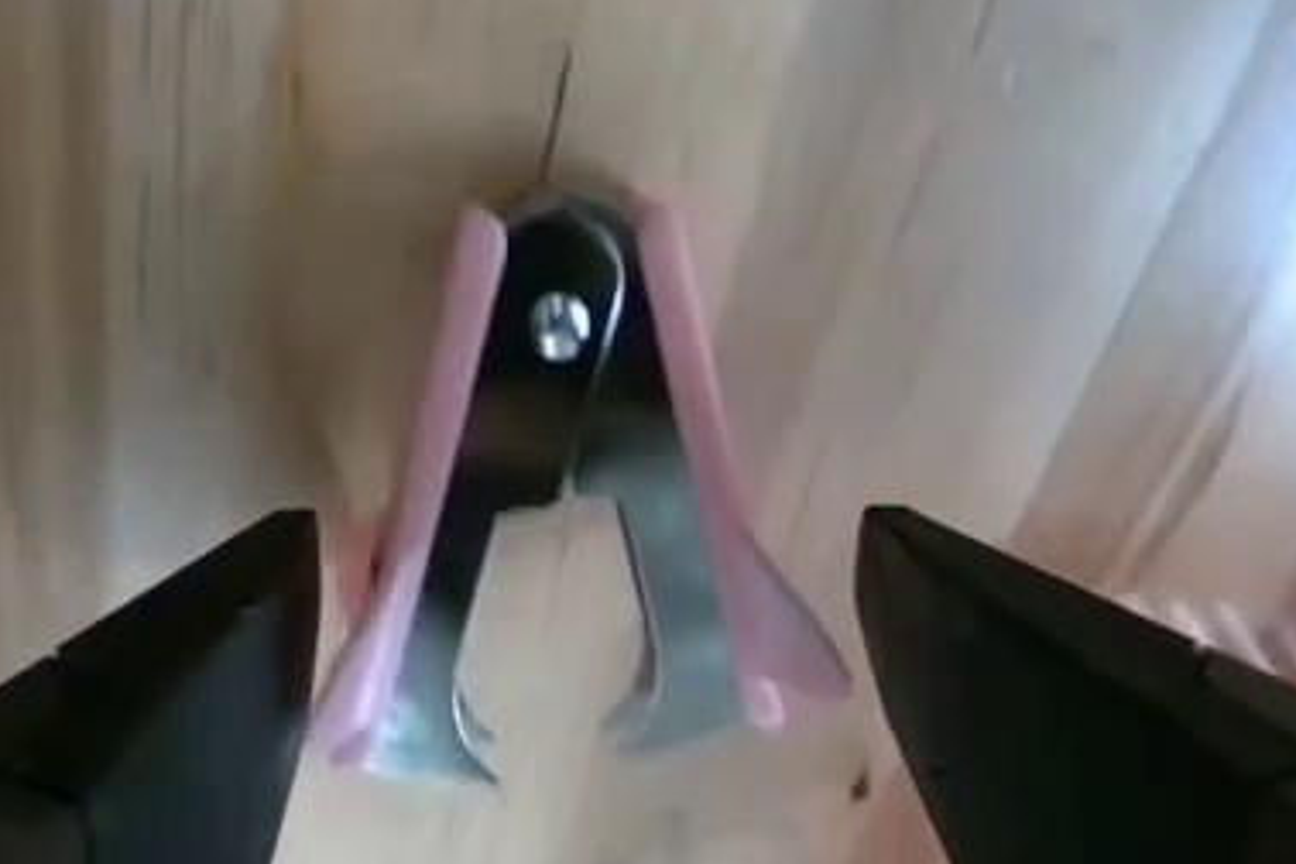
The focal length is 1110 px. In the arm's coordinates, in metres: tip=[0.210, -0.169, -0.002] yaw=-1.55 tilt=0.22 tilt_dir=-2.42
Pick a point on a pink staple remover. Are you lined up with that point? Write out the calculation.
Pink staple remover: at (567, 399)
Where the gripper would land: (602, 528)
Error right in the image: about -0.004 m
Error up in the image: about 0.015 m
Image right, in the arm's axes = (cos(yaw), sin(yaw)) = (cos(-1.55), sin(-1.55)) = (0.021, -1.000)
Image up, in the arm's axes = (-sin(yaw), cos(yaw)) = (1.000, 0.021)
Move = error right * image right + error up * image up = -0.004 * (0.021, -1.000) + 0.015 * (1.000, 0.021) = (0.015, 0.004) m
Target = tip + move = (0.210, -0.169) + (0.015, 0.004) = (0.225, -0.165) m
Distance to move = sqrt(0.015^2 + 0.004^2) = 0.016 m
Lined up (within 0.02 m)? 0.016 < 0.02, so yes
